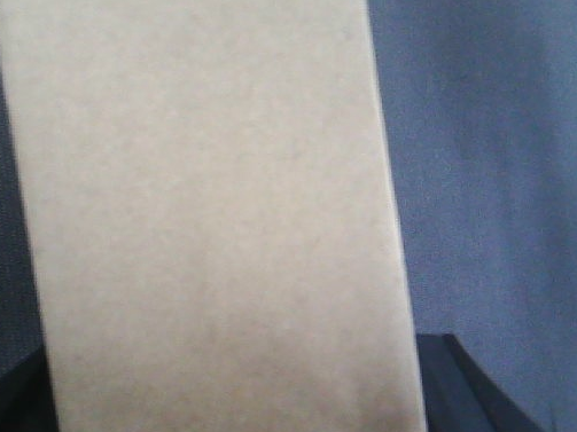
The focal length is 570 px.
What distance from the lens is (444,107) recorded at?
1.230ft

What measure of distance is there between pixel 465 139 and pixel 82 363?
349mm

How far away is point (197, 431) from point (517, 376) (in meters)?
0.391

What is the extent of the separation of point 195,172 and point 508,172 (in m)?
0.372

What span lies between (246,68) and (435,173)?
0.311 m

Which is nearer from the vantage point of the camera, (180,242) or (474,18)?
(180,242)

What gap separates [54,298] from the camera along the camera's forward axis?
0.073 m

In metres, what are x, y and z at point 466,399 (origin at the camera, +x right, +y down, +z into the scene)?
(0.024, 0.025, 0.081)

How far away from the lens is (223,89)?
0.246ft

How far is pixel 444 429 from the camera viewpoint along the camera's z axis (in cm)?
7.6

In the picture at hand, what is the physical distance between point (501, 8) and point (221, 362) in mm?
409

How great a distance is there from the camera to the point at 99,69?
0.073m

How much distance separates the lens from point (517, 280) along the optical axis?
396 mm

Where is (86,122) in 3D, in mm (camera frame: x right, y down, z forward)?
(-27, -12, 73)

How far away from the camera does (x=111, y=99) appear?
74 mm

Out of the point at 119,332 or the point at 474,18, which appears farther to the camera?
the point at 474,18

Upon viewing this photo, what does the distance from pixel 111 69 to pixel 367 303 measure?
0.046 m

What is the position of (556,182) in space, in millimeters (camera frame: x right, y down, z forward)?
(204, -25, 452)

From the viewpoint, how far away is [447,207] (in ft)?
1.227

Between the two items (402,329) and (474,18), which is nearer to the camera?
(402,329)

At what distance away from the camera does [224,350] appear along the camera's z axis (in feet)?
0.243
